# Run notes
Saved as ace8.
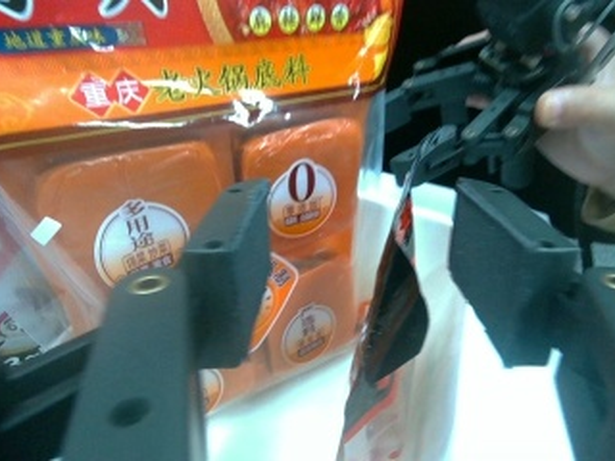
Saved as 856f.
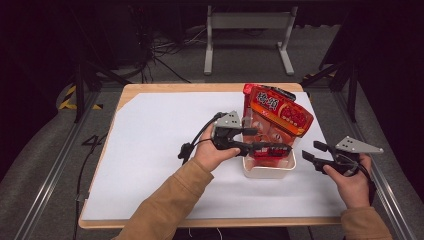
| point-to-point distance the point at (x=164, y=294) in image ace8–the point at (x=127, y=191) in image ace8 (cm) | 8.7 |
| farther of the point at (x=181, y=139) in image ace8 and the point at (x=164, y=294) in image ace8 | point at (x=181, y=139) in image ace8 |
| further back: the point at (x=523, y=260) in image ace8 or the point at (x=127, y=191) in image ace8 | point at (x=127, y=191) in image ace8 |
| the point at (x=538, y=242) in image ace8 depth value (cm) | 7.6 |
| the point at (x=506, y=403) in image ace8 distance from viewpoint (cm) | 24.5 |
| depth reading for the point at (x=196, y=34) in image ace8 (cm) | 14.4 |
